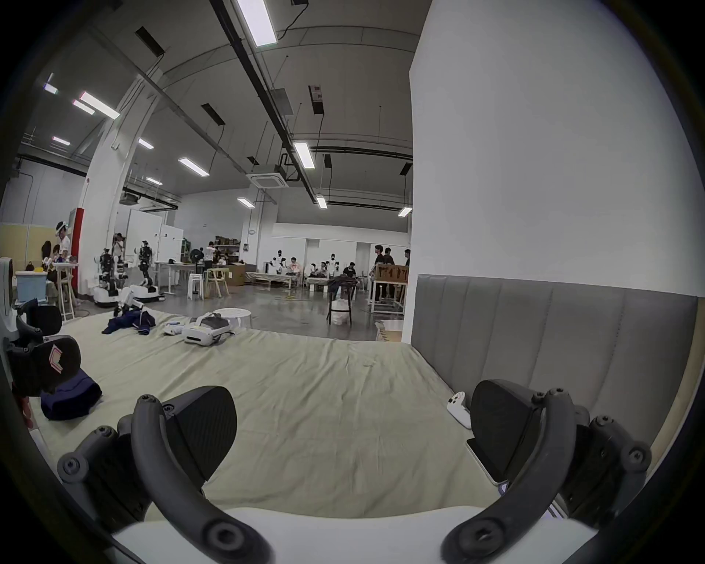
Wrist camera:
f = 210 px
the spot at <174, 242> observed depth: 4.27 m
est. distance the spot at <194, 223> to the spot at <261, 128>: 4.94 m
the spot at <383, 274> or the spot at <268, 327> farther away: the spot at <383, 274>
